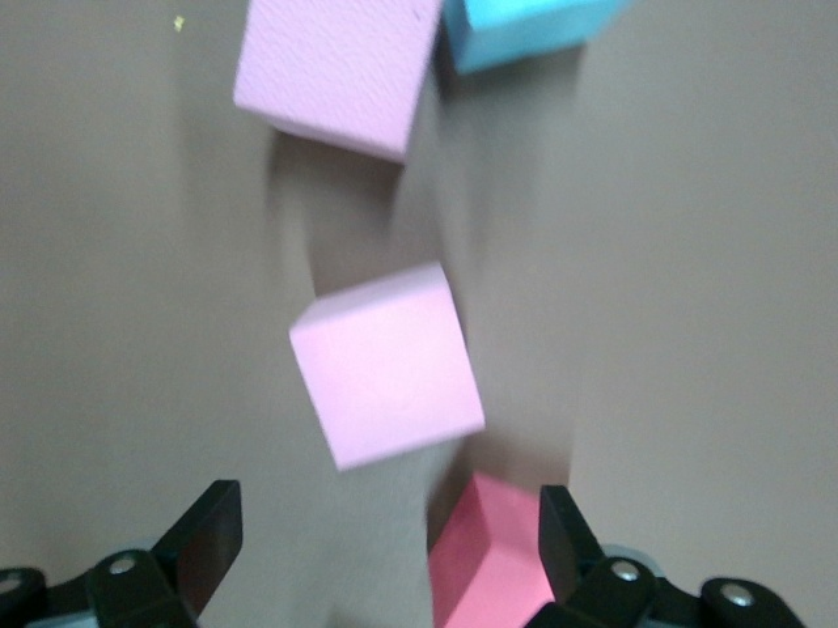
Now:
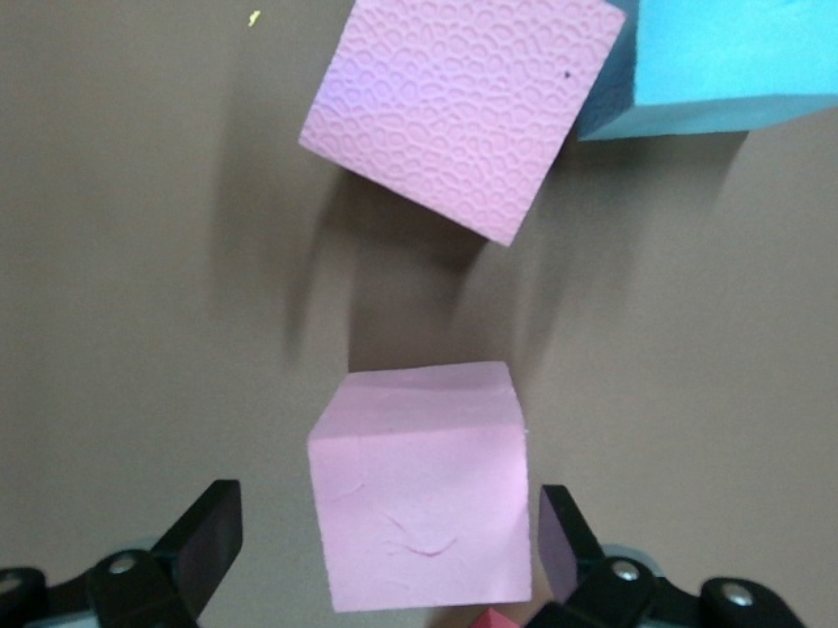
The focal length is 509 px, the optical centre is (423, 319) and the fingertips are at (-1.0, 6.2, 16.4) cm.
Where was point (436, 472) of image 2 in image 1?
[391, 340]
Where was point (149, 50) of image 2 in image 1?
[101, 64]
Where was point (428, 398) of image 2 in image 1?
[378, 291]
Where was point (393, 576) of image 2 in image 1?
[376, 430]
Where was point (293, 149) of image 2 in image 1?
[233, 123]
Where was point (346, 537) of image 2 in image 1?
[334, 405]
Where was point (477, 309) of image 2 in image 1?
[407, 225]
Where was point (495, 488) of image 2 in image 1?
[438, 343]
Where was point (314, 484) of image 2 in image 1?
[301, 367]
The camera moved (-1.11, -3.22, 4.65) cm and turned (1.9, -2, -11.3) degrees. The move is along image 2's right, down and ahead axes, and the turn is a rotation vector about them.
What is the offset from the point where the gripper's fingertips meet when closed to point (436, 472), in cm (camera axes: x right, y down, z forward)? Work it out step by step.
Match in image 1: (391, 340)
Lens distortion: small
Without the rotation = (391, 340) rotated by (-1.9, 2, 11.3) degrees = (404, 352)
Parallax in y = 352 - 472 = -120 px
Pixels from centre = 352 - 319 = 33 px
Depth = (focal length * move down - pixels from centre * move ahead) / parallax = (509 * (-3.22) - 33 * 4.65) / (-120) = (-1638.98 - 153.45) / (-120) = -1792.43 / (-120) = 14.9 cm
Right of the camera = (x - centre x) * depth / focal length = (436 - 423) * 14.9 / 509 = 0.4 cm
Down from the camera = (y - centre y) * depth / focal length = (472 - 319) * 14.9 / 509 = 4.5 cm
From the fingertips = (right, down, depth) - fingertips = (0.4, 4.5, 14.9) - (-1.0, 6.2, 16.4) = (1.4, -1.7, -1.5) cm
Between the fingers? no
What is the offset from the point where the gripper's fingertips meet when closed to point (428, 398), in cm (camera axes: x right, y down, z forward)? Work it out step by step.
Match in image 1: (378, 291)
Lens distortion: small
Without the rotation = (378, 291) rotated by (-1.9, 2, 11.3) degrees = (400, 301)
Parallax in y = 301 - 398 = -97 px
Pixels from centre = 301 - 319 = -18 px
Depth = (focal length * move down - pixels from centre * move ahead) / parallax = (509 * (-3.22) - (-18) * 4.65) / (-97) = (-1638.98 - (-83.7)) / (-97) = -1555.28 / (-97) = 16.0 cm
Right of the camera = (x - centre x) * depth / focal length = (428 - 423) * 16.0 / 509 = 0.2 cm
Down from the camera = (y - centre y) * depth / focal length = (398 - 319) * 16.0 / 509 = 2.5 cm
From the fingertips = (right, down, depth) - fingertips = (0.2, 2.5, 16.0) - (-1.0, 6.2, 16.4) = (1.2, -3.7, -0.4) cm
Between the fingers? no
